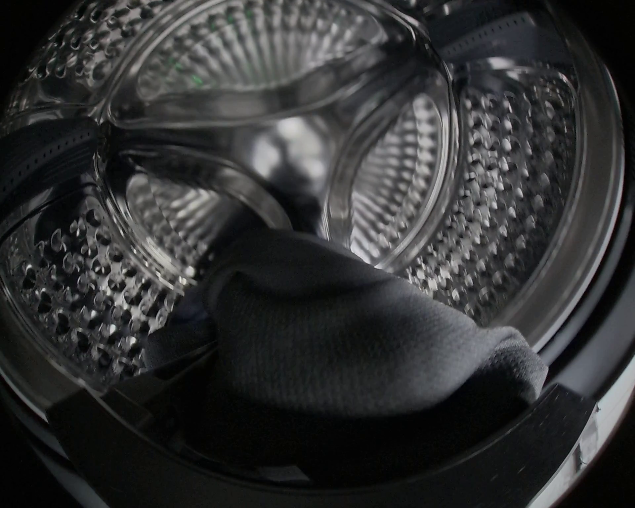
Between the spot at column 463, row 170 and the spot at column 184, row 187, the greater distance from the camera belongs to the spot at column 463, row 170.
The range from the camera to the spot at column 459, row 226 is 8 inches.
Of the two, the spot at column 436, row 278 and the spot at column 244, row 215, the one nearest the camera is the spot at column 244, row 215.
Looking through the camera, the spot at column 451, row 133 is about 7 inches away.
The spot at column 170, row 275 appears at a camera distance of 8 inches.
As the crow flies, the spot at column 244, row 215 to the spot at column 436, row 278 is 11 inches.
